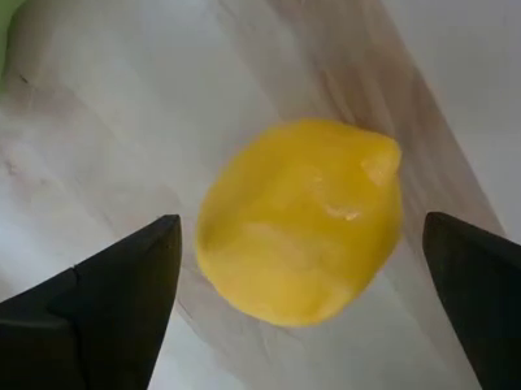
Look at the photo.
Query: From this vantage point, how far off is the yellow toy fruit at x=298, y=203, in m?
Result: 0.104 meters.
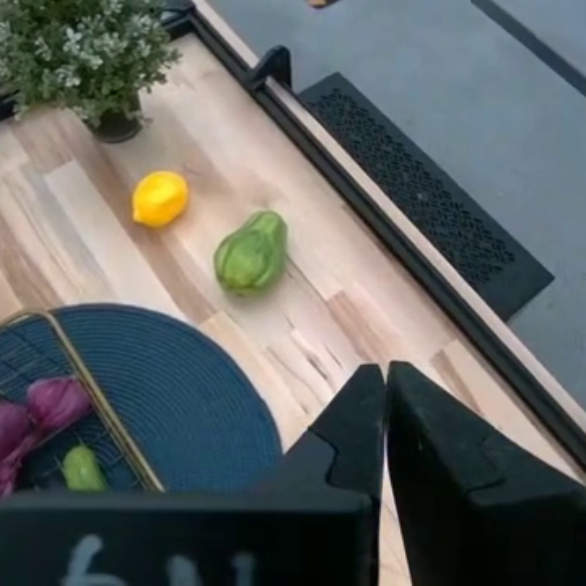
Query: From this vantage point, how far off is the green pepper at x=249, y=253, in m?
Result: 0.535 meters.
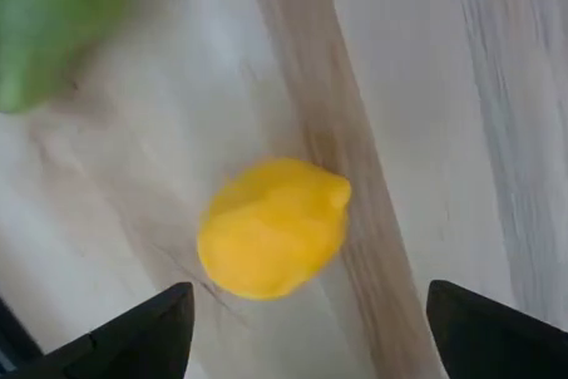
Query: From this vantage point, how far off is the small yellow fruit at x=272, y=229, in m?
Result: 0.149 meters.
